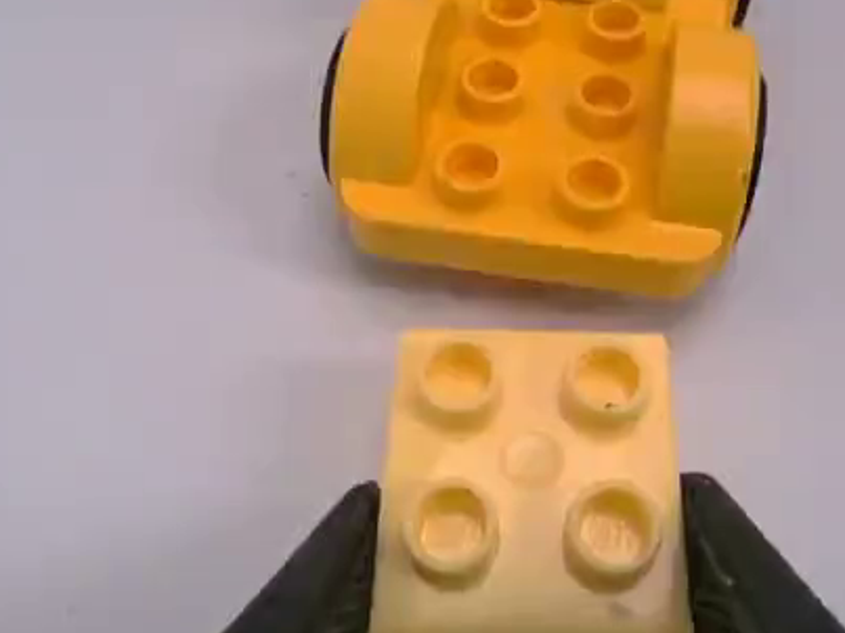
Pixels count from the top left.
Quick one: fingertip distance to the yellow block located at [533, 587] in cm? Tell me briefly.
About 1.9 cm straight-line.
